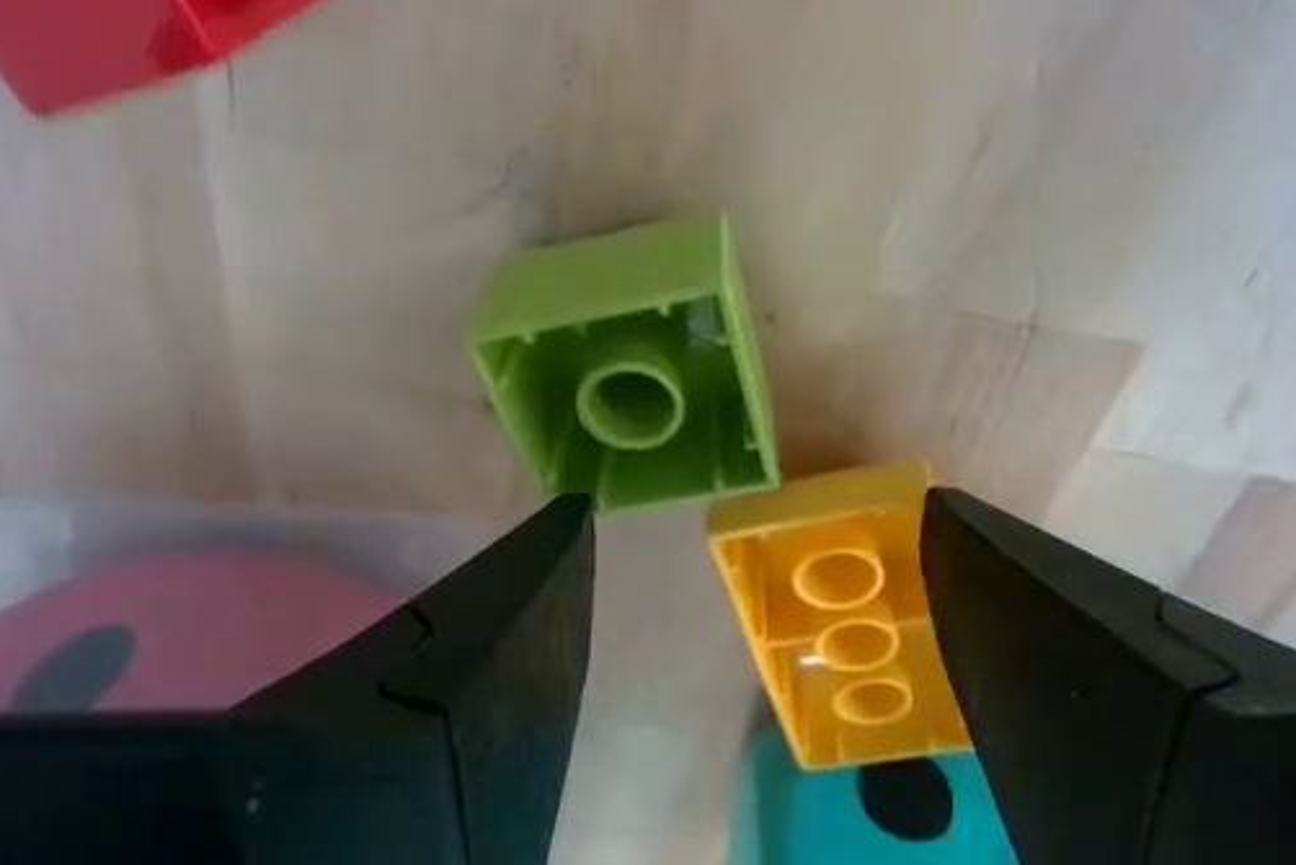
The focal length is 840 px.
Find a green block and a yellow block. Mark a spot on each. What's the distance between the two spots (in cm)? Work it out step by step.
Green block: at (610, 324), depth: about 10.8 cm
Yellow block: at (811, 540), depth: about 12.2 cm
Gap across the image: about 4.1 cm
Depth gap = 12.2 - 10.8 = 1.4 cm
Straight-line distance = sqrt(gap across the image^2 + depth gap^2) = sqrt(4.1^2 + 1.4^2) = 4.3 cm
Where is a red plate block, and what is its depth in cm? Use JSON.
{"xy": [99, 14], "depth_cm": 7.0}
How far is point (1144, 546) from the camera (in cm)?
15.1
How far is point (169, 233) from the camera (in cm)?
11.7
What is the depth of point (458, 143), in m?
0.108
